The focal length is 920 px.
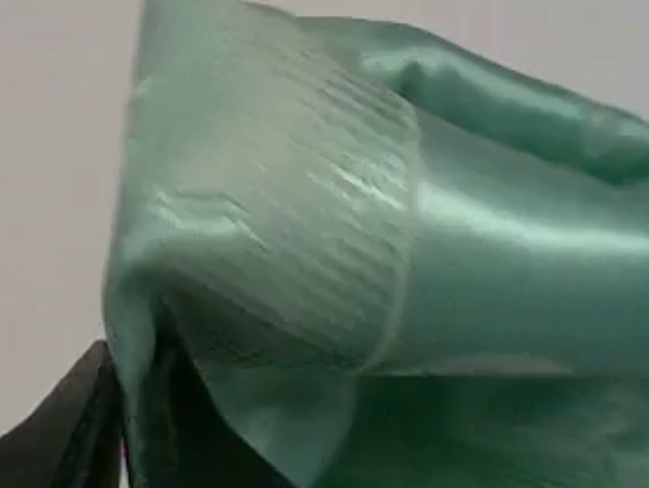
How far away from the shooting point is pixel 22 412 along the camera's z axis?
0.391 metres

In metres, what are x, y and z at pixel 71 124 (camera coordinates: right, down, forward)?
(-0.127, -0.060, 0.448)

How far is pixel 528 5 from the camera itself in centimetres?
46.0

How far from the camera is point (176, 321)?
13.6cm

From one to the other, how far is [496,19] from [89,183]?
0.210 meters

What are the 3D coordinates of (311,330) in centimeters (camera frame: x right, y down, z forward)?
(-0.2, 1.3, 14.0)

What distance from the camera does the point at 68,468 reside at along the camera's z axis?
91 mm

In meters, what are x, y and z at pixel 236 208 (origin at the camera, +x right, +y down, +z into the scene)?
(-0.013, -0.005, 0.135)

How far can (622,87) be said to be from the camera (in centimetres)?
44.0

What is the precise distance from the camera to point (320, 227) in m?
0.138

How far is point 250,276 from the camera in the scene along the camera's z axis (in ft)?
0.439

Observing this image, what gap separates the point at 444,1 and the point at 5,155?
23.0cm

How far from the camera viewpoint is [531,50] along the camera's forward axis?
450 mm

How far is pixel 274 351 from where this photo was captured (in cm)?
14.2
